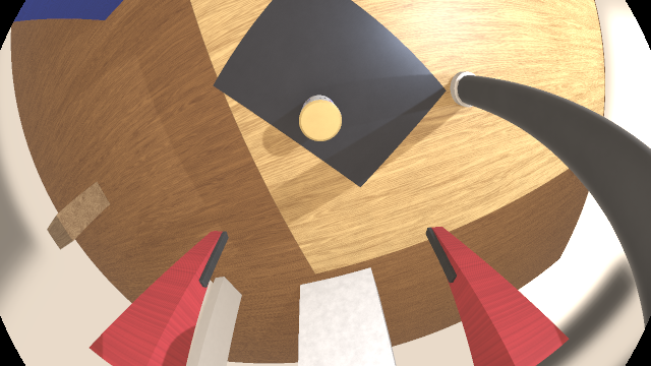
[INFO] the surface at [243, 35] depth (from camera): 0.369 metres
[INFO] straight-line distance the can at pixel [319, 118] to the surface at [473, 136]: 0.440 metres
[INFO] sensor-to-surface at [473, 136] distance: 0.498 metres
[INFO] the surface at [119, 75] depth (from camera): 1.030 metres
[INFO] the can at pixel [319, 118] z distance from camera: 0.359 metres
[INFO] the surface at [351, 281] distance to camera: 1.951 metres
